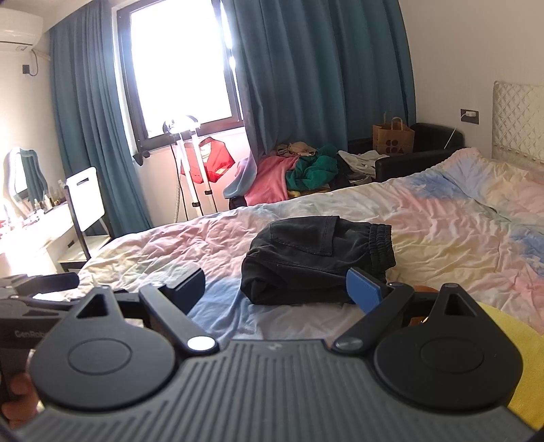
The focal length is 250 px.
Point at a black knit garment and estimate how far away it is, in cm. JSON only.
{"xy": [297, 260], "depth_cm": 51.1}
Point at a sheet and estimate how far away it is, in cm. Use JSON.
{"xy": [467, 220], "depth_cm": 62.8}
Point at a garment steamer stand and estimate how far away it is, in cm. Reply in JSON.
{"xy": [191, 124], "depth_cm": 142.5}
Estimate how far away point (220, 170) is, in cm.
158.1
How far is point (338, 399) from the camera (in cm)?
3.9
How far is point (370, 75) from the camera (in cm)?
166.0
